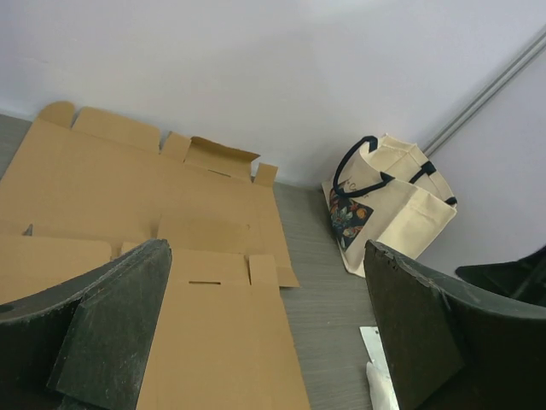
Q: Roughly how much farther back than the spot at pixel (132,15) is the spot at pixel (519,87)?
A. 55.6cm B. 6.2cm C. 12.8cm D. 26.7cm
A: D
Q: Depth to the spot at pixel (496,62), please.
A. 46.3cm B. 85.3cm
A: B
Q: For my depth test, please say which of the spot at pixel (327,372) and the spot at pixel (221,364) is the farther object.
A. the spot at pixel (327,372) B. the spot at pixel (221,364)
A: A
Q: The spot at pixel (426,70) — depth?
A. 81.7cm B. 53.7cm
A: A
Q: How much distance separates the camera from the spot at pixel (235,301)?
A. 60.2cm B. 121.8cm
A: A
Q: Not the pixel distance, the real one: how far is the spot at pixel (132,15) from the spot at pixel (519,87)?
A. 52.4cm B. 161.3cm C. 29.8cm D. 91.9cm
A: D
